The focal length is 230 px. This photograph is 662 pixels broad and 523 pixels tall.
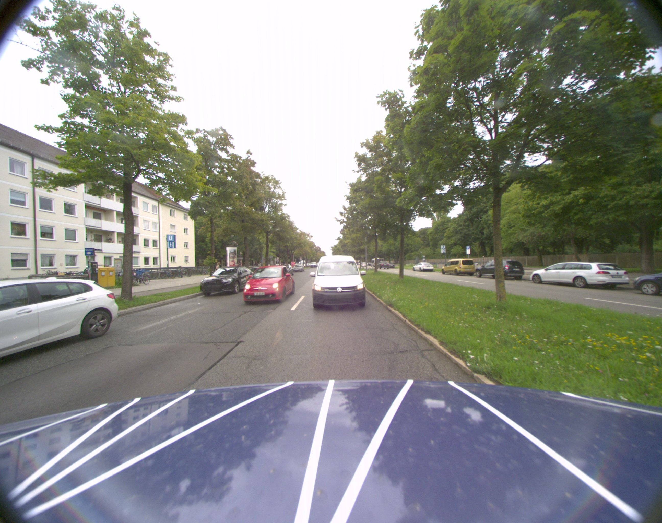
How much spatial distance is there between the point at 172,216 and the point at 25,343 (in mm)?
47429

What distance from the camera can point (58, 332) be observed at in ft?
15.3

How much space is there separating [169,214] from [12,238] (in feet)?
74.5

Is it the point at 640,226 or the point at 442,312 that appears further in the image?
the point at 640,226

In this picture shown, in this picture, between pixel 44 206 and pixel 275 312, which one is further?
pixel 44 206

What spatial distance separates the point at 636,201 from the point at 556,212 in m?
3.91

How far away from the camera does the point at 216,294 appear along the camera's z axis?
12125 millimetres

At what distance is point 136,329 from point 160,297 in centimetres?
638

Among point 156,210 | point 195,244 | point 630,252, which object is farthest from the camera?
point 195,244

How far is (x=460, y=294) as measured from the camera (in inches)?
378

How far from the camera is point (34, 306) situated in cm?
440

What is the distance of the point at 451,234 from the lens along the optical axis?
2717 inches

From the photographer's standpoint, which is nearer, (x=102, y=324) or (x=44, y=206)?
(x=102, y=324)

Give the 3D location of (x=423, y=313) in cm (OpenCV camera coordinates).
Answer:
(240, 132, 616)

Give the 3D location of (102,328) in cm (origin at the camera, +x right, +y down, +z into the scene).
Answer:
(-551, 153, 558)

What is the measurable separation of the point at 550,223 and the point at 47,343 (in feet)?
113

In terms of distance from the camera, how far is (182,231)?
46783mm

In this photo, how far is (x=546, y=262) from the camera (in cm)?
3706

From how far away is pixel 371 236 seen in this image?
22.1m

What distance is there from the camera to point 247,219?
24047 mm

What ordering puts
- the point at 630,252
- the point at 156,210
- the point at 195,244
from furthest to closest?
the point at 195,244 → the point at 156,210 → the point at 630,252

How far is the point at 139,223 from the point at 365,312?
42.7 metres

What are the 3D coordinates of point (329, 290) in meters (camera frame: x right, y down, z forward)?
(-0.07, 0.84, 7.24)
